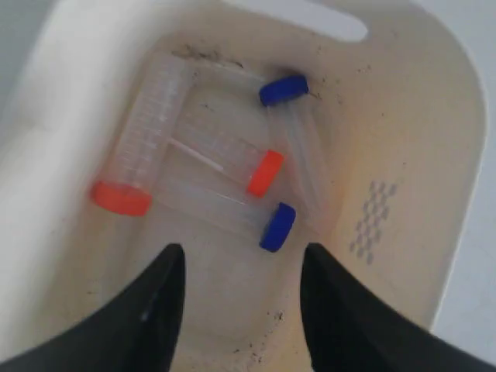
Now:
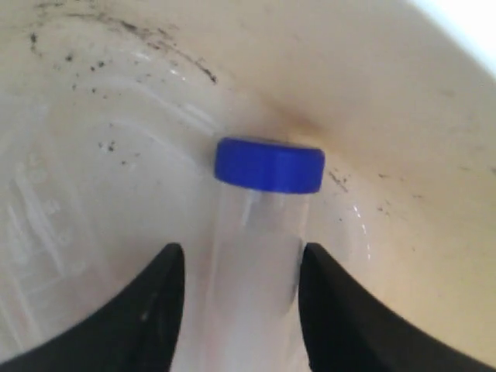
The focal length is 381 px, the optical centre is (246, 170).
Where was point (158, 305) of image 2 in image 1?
on the gripper
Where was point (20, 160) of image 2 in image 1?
[174, 120]
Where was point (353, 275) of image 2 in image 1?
[339, 142]
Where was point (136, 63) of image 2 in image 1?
[208, 69]
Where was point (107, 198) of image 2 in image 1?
[210, 129]
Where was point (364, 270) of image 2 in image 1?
[344, 138]
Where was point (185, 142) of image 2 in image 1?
[237, 97]
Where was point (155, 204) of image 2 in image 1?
[230, 127]
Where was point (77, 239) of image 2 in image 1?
[202, 149]
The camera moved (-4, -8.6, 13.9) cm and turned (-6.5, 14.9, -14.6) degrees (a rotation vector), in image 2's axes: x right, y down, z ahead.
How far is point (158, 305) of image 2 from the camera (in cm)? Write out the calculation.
Same point in image 1: it moves with the camera, so can't triangulate
Depth ≈ 8.1 cm
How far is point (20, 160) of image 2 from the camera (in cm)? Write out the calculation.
Same point in image 1: (174, 120)
Lens distortion: small
Corrected for the turn = (174, 120) rotated by (6.5, -14.9, 14.6) degrees = (84, 37)
Parallax in y = 37 - 160 = -123 px
Pixels from centre = 37 - 170 = -133 px
Depth = (focal length · move down - pixels from centre · move ahead) / parallax = (381 · (-8.6) - (-133) · 13.9) / (-123) = (-3276.6 - (-1848.7)) / (-123) = -1427.9 / (-123) = 11.6 cm
